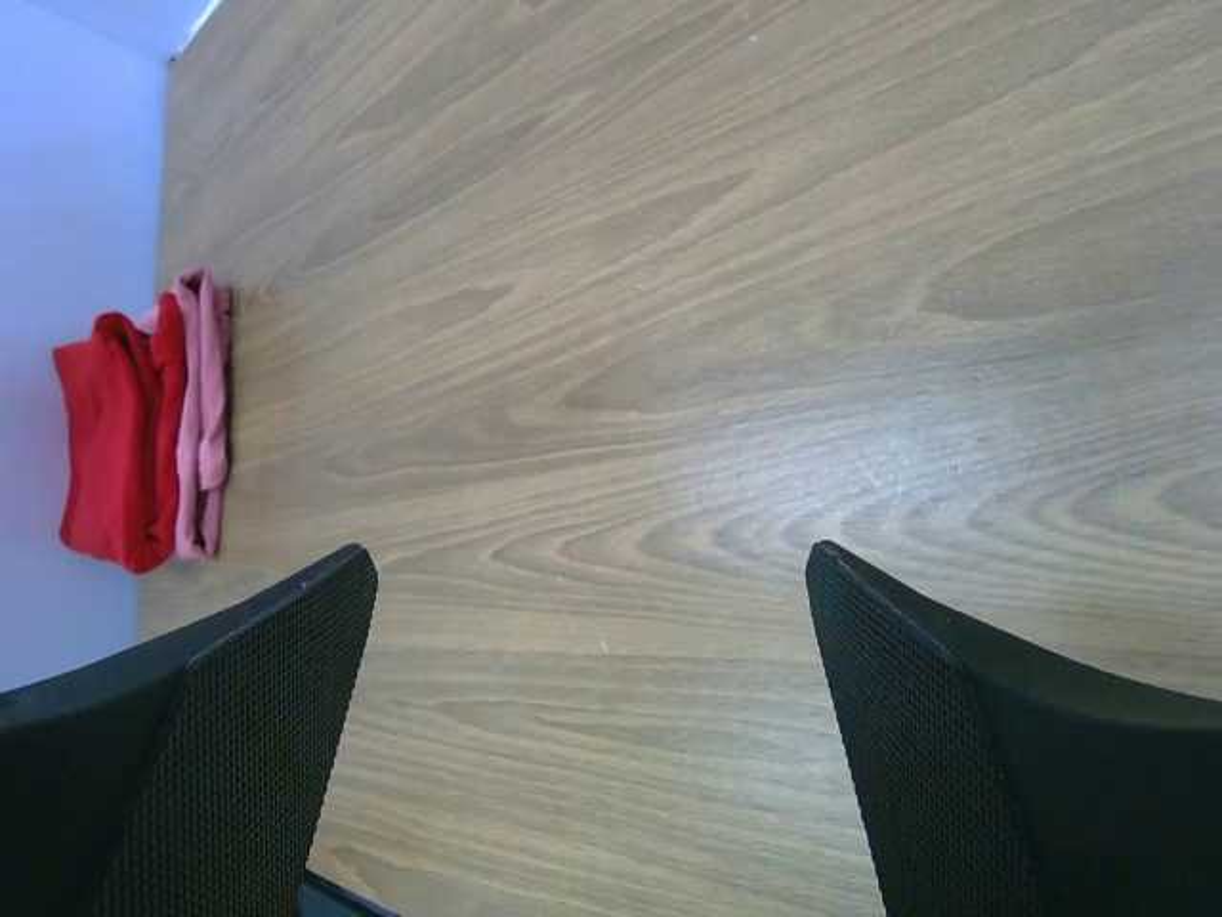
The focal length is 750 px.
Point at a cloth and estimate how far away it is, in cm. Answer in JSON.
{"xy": [121, 377], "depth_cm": 57.9}
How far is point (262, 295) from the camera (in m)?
0.564
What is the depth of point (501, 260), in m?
0.374
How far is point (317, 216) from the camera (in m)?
0.512
